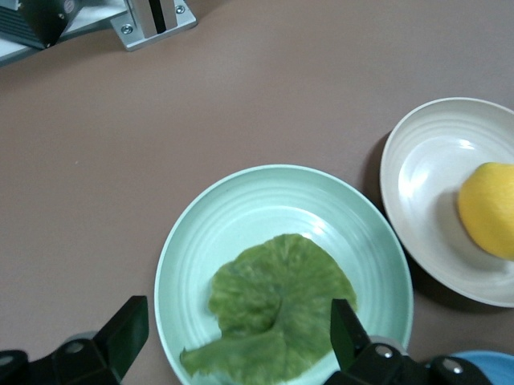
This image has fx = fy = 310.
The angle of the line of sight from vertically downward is 19°.
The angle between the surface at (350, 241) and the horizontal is 24°.
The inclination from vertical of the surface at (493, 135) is 65°.
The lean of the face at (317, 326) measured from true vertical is 86°.
